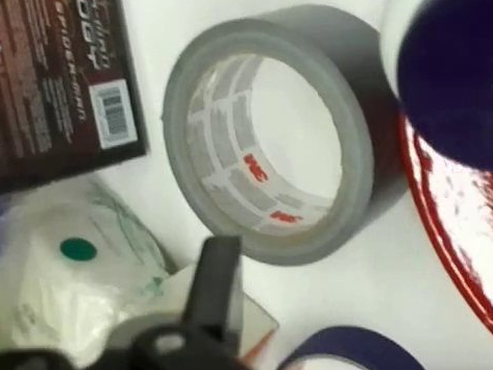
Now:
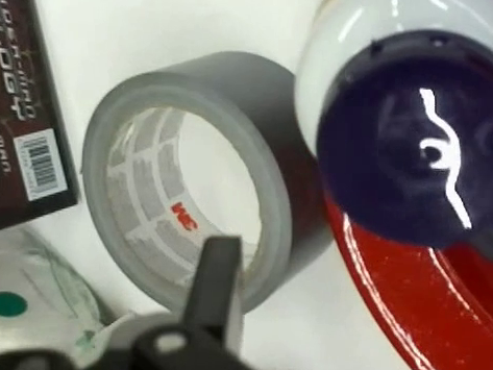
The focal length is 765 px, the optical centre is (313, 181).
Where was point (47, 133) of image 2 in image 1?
[120, 84]
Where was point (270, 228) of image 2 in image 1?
[350, 175]
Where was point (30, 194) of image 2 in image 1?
[103, 142]
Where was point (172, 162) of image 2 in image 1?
[245, 114]
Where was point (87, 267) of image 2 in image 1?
[153, 217]
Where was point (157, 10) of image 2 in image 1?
out of view
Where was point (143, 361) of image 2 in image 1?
on the gripper
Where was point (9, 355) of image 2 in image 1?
on the gripper
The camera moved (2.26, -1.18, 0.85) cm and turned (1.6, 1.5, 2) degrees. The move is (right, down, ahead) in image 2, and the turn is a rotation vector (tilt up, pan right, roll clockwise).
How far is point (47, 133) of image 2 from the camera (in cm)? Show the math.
Match in image 1: (120, 84)
Lens distortion: small
With the camera's turn undone = (120, 84) rotated by (-1.6, -1.5, -2) degrees = (96, 112)
Shift in x = 96 - 47 = 49 px
Pixels from centre = 96 - 313 = -217 px
Depth = (focal length × move right - pixels from centre × move ahead) / shift = (765 × 2.26 - (-217) × 0.85) / 49 = (1728.9 - (-184.45)) / 49 = 1913.35 / 49 = 39.0 cm
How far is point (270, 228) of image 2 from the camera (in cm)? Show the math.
Match in image 1: (350, 175)
Lens distortion: small
With the camera's turn undone = (350, 175) rotated by (-1.6, -1.5, -2) degrees = (330, 195)
Shift in x = 330 - 270 = 60 px
Pixels from centre = 330 - 313 = 17 px
Depth = (focal length × move right - pixels from centre × move ahead) / shift = (765 × 2.26 - 17 × 0.85) / 60 = (1728.9 - 14.45) / 60 = 1714.45 / 60 = 28.6 cm
